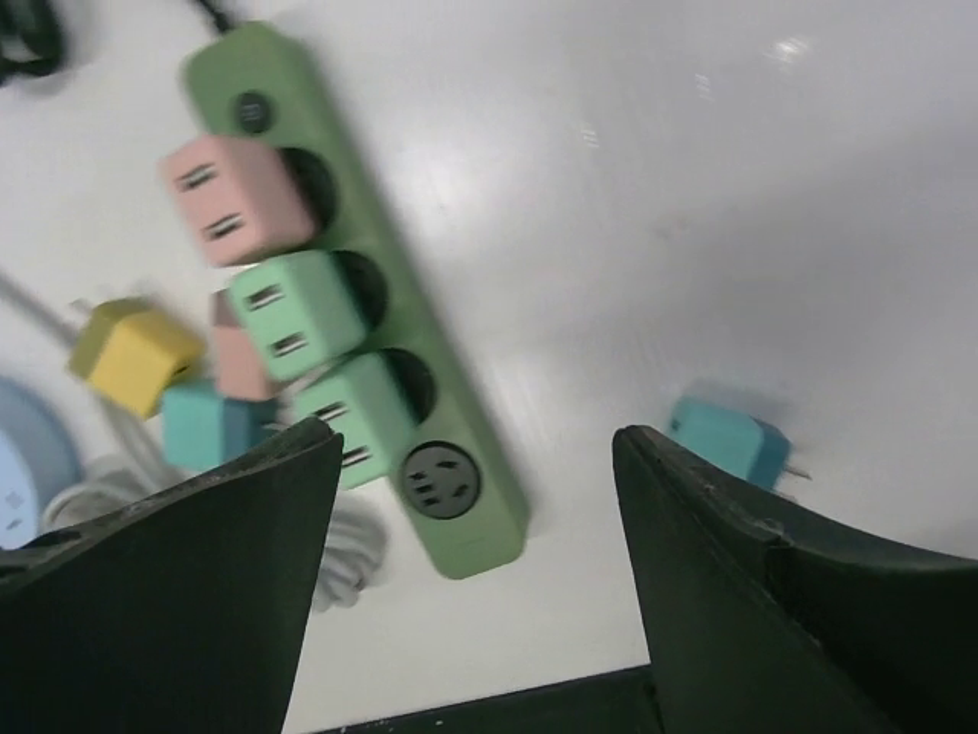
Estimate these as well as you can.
To place the green power strip at the teal plug, which direction across the image would it travel, left or right?
Right.
If we drive the gripper forward 30 millimetres, do the fingertips stop short of the point where they'd be even with the teal plug? Return a boolean.
True
Does a forward translation of 14 millimetres carry the gripper's fingertips past the point level with the green power strip? Return a boolean.
False
